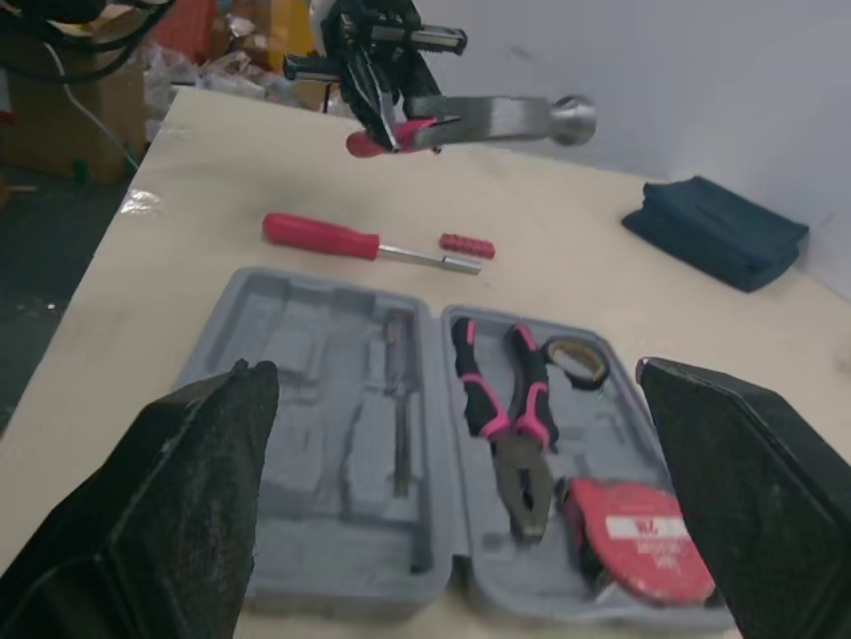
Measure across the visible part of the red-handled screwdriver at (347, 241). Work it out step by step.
Actual span ≈ 17.1 cm
Opposite edges: (264, 225), (480, 267)
Span in the image = √((480 − 264)² + (267 − 225)²) = 220 px
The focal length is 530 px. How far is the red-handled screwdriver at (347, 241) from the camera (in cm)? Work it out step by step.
Distance from the camera = focal length × actual span ÷ span in the image = 530 × 17.1 ÷ 220 = 41.2 cm
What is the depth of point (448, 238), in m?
0.46
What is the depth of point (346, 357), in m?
0.28
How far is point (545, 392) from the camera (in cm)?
29.4
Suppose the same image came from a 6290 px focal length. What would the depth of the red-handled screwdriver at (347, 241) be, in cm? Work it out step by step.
Distance from the camera = focal length × actual span ÷ span in the image = 6290 × 17.1 ÷ 220 = 488.9 cm
